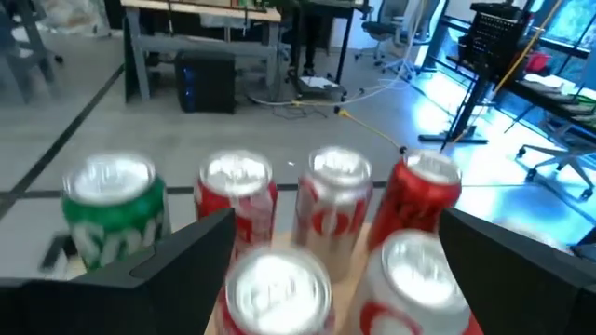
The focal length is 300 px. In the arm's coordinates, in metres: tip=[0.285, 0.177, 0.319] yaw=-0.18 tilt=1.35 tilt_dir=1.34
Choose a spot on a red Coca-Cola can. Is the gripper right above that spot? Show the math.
Red Coca-Cola can: at (237, 186)
Going straight down, the gripper lands at: (298, 318)
Error right in the picture ≈ -0.046 m
Error up in the picture ≈ 0.100 m
Picture right, in the arm's axes = (cos(yaw), sin(yaw)) = (cos(-0.18), sin(-0.18)) = (0.984, -0.179)
Picture up, in the arm's axes = (-sin(yaw), cos(yaw)) = (0.179, 0.984)
Move = error right * picture right + error up * picture up = -0.046 * (0.984, -0.179) + 0.100 * (0.179, 0.984) = (-0.027, 0.107) m
Target = tip + move = (0.285, 0.177) + (-0.027, 0.107) = (0.258, 0.284) m
Distance to move = sqrt((-0.027)^2 + 0.107^2) = 0.110 m
Lined up (within 0.02 m)? 0.110 >= 0.02, so no
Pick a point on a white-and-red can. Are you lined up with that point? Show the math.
White-and-red can: at (408, 302)
Going straight down, the gripper lands at: (298, 318)
Error right in the picture ≈ 0.062 m
Error up in the picture ≈ 0.017 m
Picture right, in the arm's axes = (cos(yaw), sin(yaw)) = (cos(-0.18), sin(-0.18)) = (0.984, -0.179)
Picture up, in the arm's axes = (-sin(yaw), cos(yaw)) = (0.179, 0.984)
Move = error right * picture right + error up * picture up = 0.062 * (0.984, -0.179) + 0.017 * (0.179, 0.984) = (0.064, 0.006) m
Target = tip + move = (0.285, 0.177) + (0.064, 0.006) = (0.349, 0.183) m
Distance to move = sqrt(0.064^2 + 0.006^2) = 0.064 m
Lined up (within 0.02 m)? 0.064 >= 0.02, so no
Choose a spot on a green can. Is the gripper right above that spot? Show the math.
Green can: at (115, 200)
Going straight down, the gripper lands at: (298, 318)
Error right in the picture ≈ -0.122 m
Error up in the picture ≈ 0.075 m
Picture right, in the arm's axes = (cos(yaw), sin(yaw)) = (cos(-0.18), sin(-0.18)) = (0.984, -0.179)
Picture up, in the arm's axes = (-sin(yaw), cos(yaw)) = (0.179, 0.984)
Move = error right * picture right + error up * picture up = -0.122 * (0.984, -0.179) + 0.075 * (0.179, 0.984) = (-0.107, 0.096) m
Target = tip + move = (0.285, 0.177) + (-0.107, 0.096) = (0.178, 0.273) m
Distance to move = sqrt((-0.107)^2 + 0.096^2) = 0.144 m
Lined up (within 0.02 m)? 0.144 >= 0.02, so no
